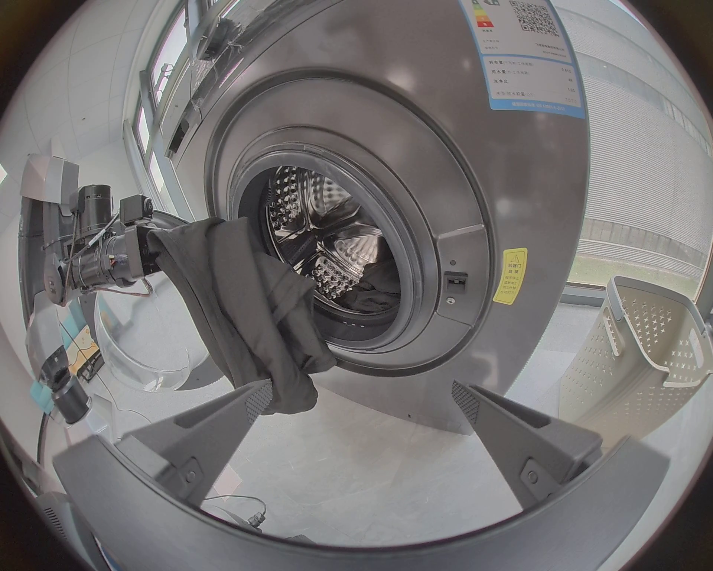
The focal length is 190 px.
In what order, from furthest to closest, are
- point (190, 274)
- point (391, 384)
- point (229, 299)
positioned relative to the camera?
point (391, 384), point (229, 299), point (190, 274)

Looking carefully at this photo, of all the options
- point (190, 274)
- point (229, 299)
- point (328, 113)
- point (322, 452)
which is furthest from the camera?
point (322, 452)

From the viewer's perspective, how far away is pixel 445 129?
97mm

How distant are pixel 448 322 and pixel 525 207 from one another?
136mm

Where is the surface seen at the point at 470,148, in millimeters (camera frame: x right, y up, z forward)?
(73, 88, 97)

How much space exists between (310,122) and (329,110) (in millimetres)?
24

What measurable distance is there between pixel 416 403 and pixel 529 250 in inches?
13.89

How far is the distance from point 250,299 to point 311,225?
1.436 ft

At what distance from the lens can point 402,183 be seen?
0.457ft

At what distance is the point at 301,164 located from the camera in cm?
16.2

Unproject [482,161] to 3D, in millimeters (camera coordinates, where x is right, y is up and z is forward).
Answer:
(81, 80, 98)

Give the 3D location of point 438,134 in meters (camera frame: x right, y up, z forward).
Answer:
(0.053, 0.100, 0.101)

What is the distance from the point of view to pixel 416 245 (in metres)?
0.167

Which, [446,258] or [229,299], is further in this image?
[229,299]

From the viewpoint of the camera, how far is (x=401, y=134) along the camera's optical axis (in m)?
0.113

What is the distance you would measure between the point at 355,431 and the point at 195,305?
0.508 metres

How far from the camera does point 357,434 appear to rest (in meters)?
0.450

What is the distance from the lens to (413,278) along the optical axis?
187 mm

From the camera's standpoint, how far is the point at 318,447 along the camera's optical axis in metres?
0.433

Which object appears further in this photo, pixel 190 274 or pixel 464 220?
pixel 190 274

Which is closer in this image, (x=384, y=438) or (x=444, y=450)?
(x=444, y=450)

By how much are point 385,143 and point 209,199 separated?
31.7 cm

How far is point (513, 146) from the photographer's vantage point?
82 mm
